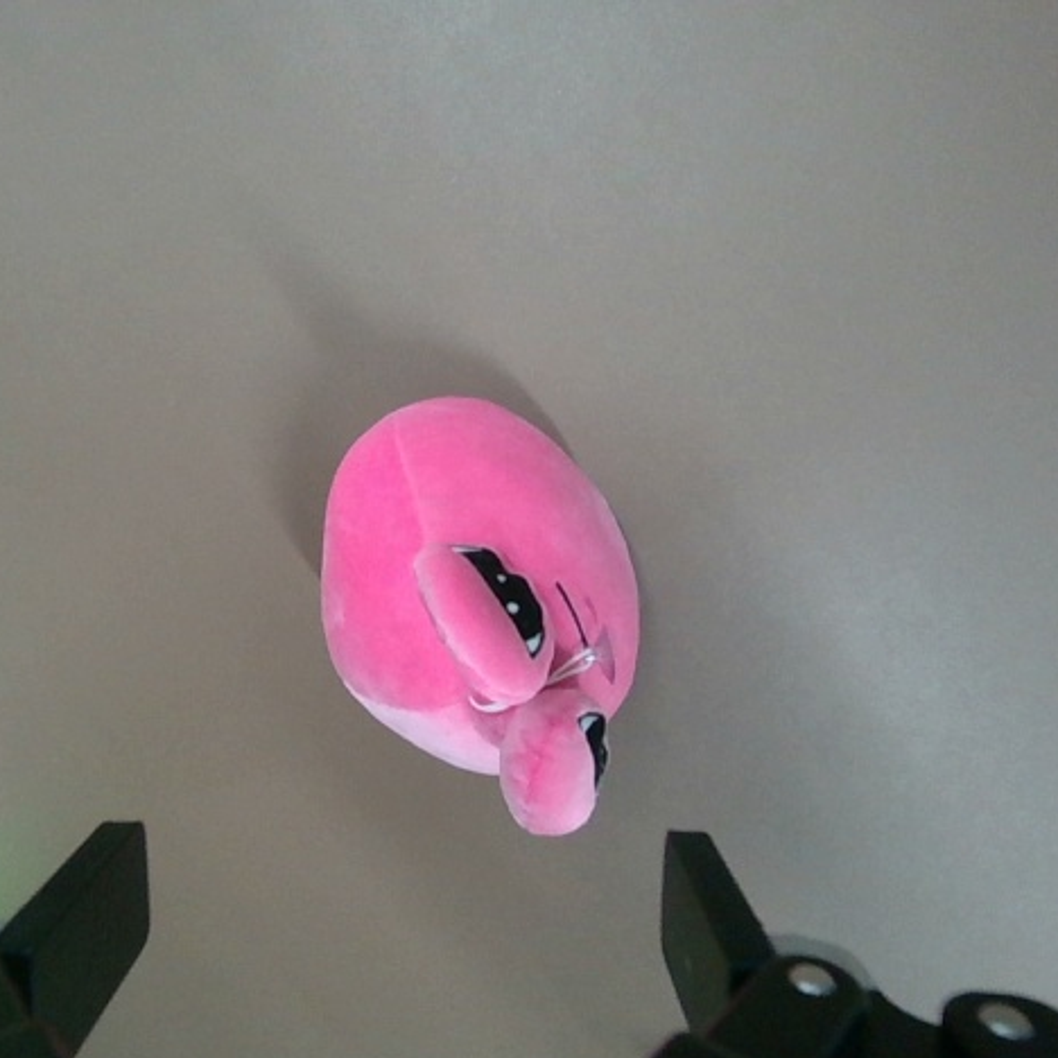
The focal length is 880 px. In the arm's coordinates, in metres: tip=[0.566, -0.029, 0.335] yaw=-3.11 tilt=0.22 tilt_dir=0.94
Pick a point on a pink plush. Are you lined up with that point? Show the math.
Pink plush: pixel (482, 604)
Going straight down, the gripper lands at: (485, 626)
Offset right in the picture ≈ -0.002 m
Offset up in the picture ≈ 0.006 m
Picture right, in the arm's axes = (cos(yaw), sin(yaw)) = (cos(-3.11), sin(-3.11)) = (-1.000, -0.032)
Picture up, in the arm's axes = (-sin(yaw), cos(yaw)) = (0.032, -1.000)
Move = offset right × picture right + offset up × picture up = -0.002 × (-1.000, -0.032) + 0.006 × (0.032, -1.000) = (0.002, -0.006) m
Goal = tip + move = (0.566, -0.029) + (0.002, -0.006) = (0.568, -0.035) m
Length of the move = √(0.002² + (-0.006)²) = 0.006 m
Lined up (within 0.02 m)? 0.006 < 0.02, so yes
